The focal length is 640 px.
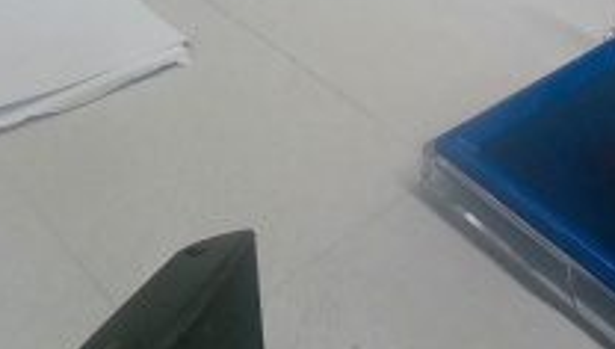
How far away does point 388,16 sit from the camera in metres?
0.240

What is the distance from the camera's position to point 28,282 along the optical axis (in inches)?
6.49

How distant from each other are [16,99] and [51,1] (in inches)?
2.20

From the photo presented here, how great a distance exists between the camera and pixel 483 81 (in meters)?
0.210

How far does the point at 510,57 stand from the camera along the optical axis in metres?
0.219

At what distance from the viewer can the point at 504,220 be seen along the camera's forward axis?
15.5cm

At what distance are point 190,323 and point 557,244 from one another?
0.099 metres

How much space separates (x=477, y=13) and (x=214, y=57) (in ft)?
0.317

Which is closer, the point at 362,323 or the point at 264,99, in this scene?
the point at 362,323

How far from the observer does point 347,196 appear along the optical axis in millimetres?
177

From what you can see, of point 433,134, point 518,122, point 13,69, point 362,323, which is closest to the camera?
point 362,323

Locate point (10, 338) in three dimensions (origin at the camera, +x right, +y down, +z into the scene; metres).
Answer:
(-0.065, 0.037, 0.154)

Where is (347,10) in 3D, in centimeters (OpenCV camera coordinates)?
(1.6, -6.0, 24.4)

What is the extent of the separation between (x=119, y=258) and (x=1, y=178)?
1.84 inches

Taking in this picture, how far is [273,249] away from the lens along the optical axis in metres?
0.166

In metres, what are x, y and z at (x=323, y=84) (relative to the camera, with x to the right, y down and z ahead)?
(0.006, -0.029, 0.213)

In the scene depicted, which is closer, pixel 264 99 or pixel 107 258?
pixel 107 258

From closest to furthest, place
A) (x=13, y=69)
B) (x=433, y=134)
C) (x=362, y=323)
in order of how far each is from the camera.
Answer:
(x=362, y=323) → (x=433, y=134) → (x=13, y=69)

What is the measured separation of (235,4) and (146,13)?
0.031m

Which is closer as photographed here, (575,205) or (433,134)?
(575,205)

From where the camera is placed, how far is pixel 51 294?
0.161 metres

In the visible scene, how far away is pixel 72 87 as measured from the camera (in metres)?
0.214

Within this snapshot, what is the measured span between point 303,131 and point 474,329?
0.270 feet
